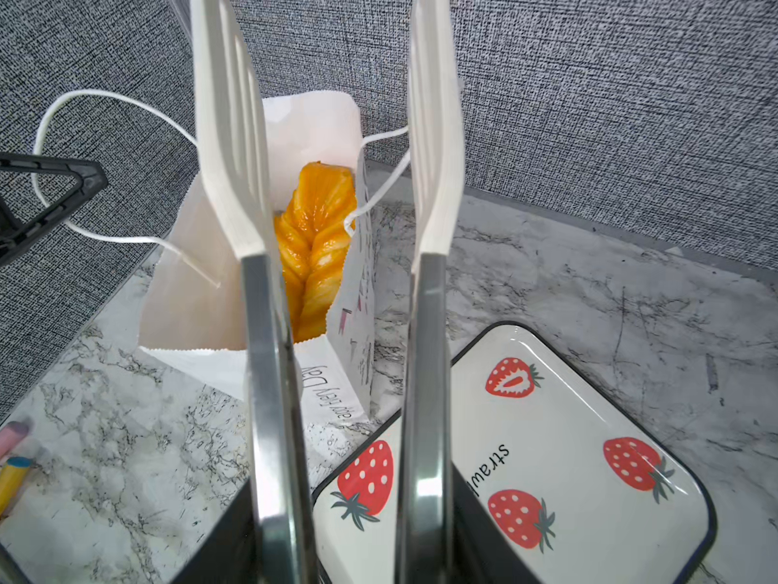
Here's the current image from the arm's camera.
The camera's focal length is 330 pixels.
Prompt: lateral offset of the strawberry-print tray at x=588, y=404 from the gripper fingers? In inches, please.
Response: 10.7 inches to the right

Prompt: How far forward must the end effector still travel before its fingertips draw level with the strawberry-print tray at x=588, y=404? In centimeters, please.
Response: about 21.4 centimeters

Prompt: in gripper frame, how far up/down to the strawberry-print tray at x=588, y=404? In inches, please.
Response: 8.0 inches down

